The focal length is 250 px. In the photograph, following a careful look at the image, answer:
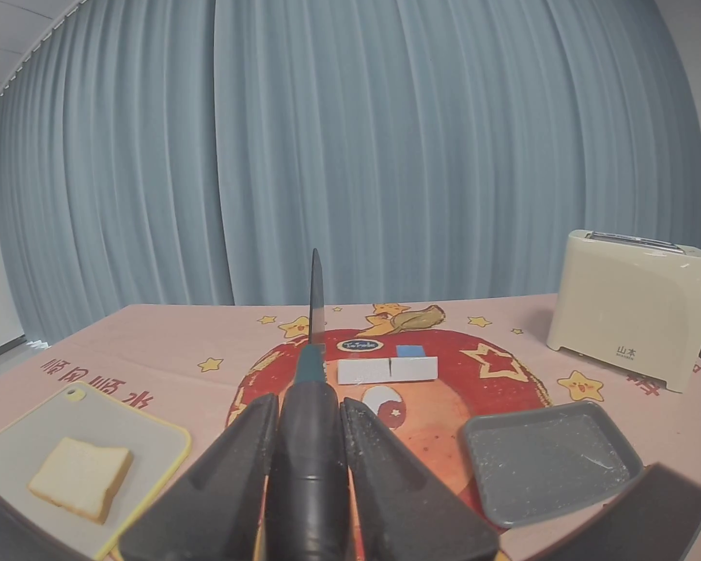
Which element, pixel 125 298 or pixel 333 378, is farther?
pixel 125 298

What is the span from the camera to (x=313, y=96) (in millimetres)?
805

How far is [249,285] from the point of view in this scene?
1.021m

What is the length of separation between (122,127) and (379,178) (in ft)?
4.328

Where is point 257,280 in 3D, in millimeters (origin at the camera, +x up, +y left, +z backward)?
(-3, 400, -1033)

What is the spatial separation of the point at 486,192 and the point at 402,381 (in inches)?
36.27

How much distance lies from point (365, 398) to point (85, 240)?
1813 millimetres

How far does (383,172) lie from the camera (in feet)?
2.964

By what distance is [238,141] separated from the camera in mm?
868

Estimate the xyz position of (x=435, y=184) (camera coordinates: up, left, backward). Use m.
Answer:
(0.359, -0.332, -0.914)

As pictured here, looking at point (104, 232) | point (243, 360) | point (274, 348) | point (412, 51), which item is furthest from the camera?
point (104, 232)

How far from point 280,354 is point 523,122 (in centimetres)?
120.8

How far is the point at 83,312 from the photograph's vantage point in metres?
1.153

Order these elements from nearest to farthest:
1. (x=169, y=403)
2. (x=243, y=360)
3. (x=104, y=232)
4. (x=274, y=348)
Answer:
(x=169, y=403), (x=243, y=360), (x=274, y=348), (x=104, y=232)

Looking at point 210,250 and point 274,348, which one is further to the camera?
point 210,250

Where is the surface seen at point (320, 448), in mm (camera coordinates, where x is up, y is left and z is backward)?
(-51, 8, -68)

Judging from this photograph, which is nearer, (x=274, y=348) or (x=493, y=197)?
(x=274, y=348)

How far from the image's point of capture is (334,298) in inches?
41.37

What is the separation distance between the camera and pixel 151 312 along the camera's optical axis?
0.490 metres

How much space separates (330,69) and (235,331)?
3.270 ft

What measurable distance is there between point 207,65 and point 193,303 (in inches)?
43.81

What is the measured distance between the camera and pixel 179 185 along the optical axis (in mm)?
904

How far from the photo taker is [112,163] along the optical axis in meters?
0.858
